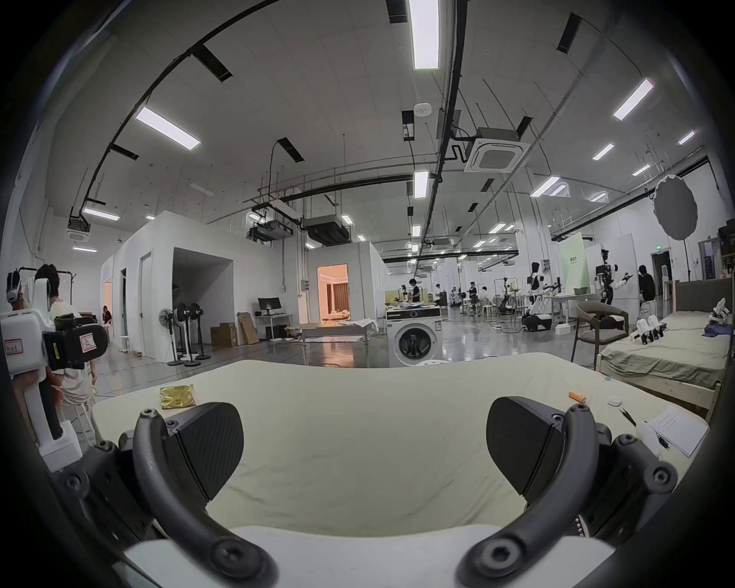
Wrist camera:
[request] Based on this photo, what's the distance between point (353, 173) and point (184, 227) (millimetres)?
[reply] 5252 millimetres or so.
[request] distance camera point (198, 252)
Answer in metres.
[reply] Looks like 4.164 metres.
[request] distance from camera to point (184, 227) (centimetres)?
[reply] I'd estimate 367.1 centimetres.
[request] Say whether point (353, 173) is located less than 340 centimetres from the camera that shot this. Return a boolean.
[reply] false
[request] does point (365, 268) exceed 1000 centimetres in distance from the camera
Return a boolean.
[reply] false
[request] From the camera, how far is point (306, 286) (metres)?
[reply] Looks like 7.625 metres.
